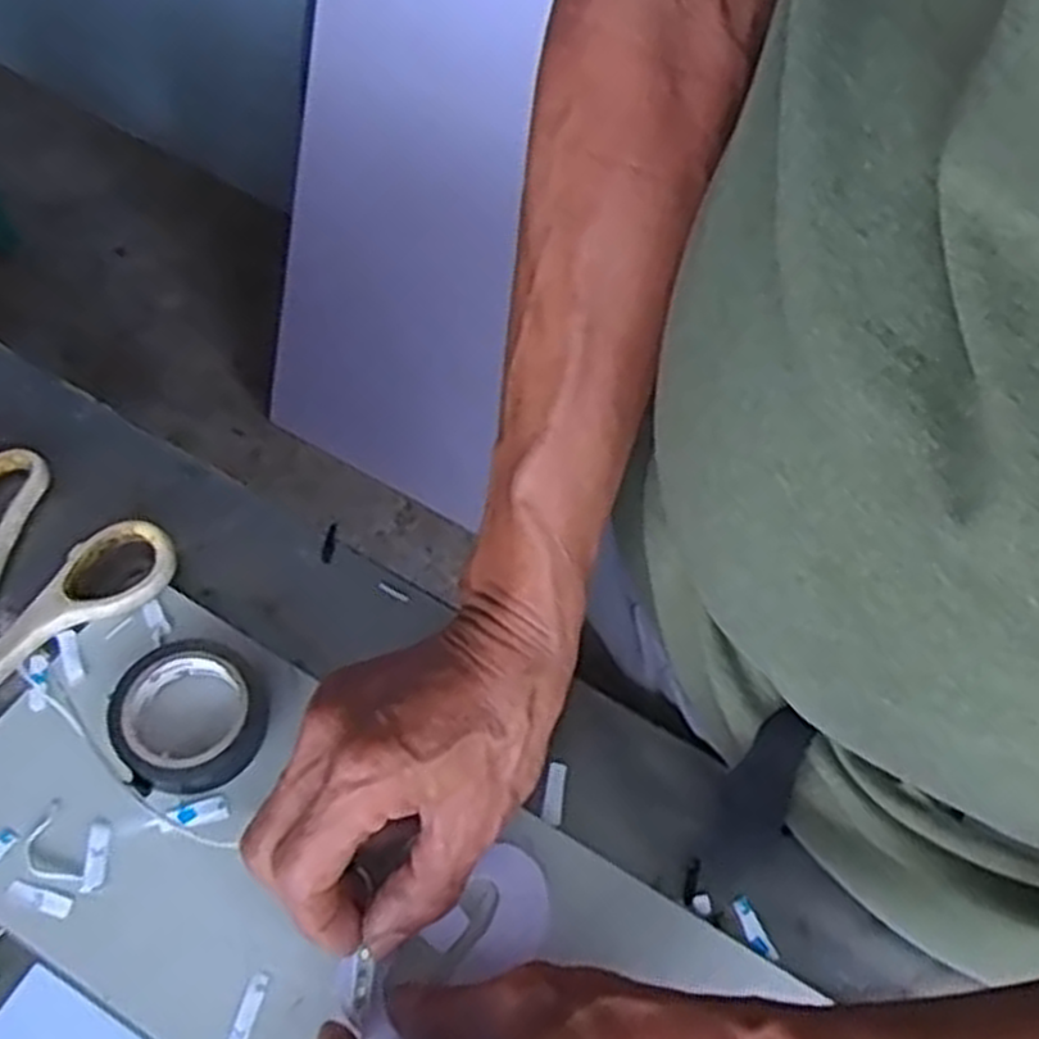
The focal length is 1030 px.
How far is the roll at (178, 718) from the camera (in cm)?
41.4
